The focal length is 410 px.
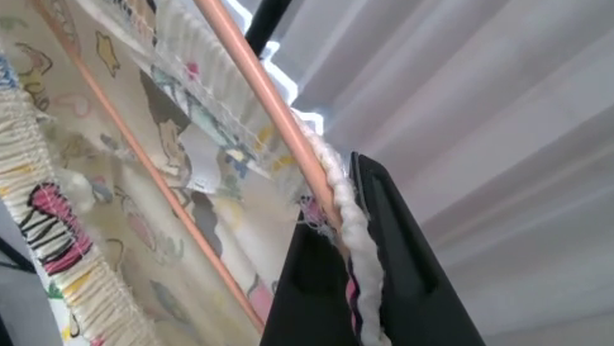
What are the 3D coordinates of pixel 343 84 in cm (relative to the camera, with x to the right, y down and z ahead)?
(12.6, -31.0, 143.4)

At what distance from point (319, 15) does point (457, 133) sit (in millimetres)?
652

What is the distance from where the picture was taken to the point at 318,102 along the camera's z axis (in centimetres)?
152.7

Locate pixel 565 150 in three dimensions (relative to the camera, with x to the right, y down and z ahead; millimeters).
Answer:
(575, -51, 904)

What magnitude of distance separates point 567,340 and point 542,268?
0.184 m

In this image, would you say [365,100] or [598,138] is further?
[365,100]

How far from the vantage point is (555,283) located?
0.981 metres

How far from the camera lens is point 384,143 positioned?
1319 mm

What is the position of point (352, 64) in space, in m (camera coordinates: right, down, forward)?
(0.150, -0.365, 1.373)

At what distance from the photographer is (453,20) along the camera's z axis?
3.450 ft

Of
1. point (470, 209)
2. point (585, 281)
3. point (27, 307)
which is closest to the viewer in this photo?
point (27, 307)

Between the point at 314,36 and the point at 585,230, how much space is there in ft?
3.390

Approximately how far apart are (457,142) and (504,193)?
18.2 cm

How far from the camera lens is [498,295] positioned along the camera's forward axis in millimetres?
1105

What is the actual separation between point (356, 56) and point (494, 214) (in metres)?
0.657

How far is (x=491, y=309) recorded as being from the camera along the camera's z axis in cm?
112.5

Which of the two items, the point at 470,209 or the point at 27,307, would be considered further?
the point at 470,209

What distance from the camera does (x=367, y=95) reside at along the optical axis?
1.339 m

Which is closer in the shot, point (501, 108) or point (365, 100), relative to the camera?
point (501, 108)

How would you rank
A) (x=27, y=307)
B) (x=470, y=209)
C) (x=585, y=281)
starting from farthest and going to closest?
(x=470, y=209), (x=585, y=281), (x=27, y=307)

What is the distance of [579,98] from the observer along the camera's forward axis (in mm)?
860

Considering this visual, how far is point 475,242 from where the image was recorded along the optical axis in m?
1.132

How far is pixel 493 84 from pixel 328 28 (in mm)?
629
